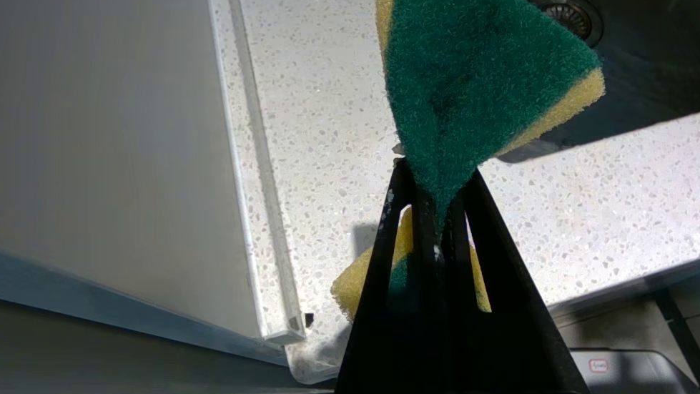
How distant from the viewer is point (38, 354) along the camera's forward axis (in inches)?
5.74

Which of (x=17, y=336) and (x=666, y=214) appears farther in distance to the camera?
(x=666, y=214)

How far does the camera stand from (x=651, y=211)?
29.5 cm

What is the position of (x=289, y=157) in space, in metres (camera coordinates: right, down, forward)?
(-0.044, -0.029, 0.349)

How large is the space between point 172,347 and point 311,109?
0.21 metres

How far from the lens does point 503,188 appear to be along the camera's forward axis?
0.31 meters

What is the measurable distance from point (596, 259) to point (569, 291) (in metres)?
0.03

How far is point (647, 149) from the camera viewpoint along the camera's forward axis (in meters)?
0.31

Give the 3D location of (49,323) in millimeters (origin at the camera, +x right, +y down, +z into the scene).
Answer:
(-91, 38, 150)

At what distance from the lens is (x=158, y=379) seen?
0.669ft

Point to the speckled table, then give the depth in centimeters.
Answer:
(335, 104), 36.5 centimeters

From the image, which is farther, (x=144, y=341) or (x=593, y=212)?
(x=593, y=212)

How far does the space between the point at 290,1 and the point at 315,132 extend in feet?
0.46

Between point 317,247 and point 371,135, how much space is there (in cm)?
9.5

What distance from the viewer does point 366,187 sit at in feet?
1.09

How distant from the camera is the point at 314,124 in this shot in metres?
0.36

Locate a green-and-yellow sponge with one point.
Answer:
[471, 68]

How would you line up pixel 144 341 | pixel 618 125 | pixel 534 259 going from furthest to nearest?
pixel 618 125 → pixel 534 259 → pixel 144 341

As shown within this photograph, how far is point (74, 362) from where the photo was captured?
15.8 centimetres
